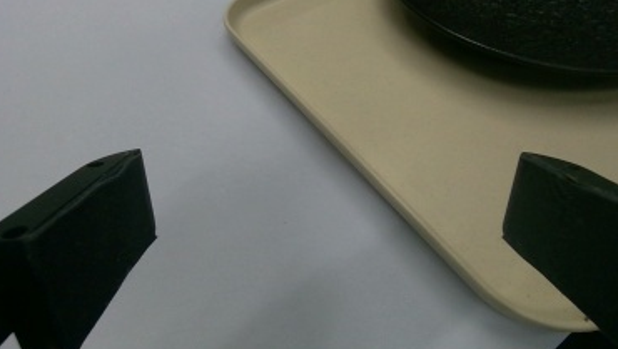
> closer to camera: the point at (374, 0) or the point at (480, 224)?
a) the point at (374, 0)
b) the point at (480, 224)
b
> closer to camera: the point at (597, 226) or the point at (341, 14)?
a) the point at (597, 226)
b) the point at (341, 14)
a
> closer to camera: the point at (166, 29) or the point at (562, 147)?
a) the point at (562, 147)
b) the point at (166, 29)
a
> I want to know how far the point at (613, 129) is from the camera.
a) 9.5cm
b) 19.2cm
c) 13.5cm
b
> Next, the distance between the point at (480, 224) and the point at (166, 29).
a) 11.0cm
b) 23.5cm
c) 107.3cm
d) 50.3cm
b
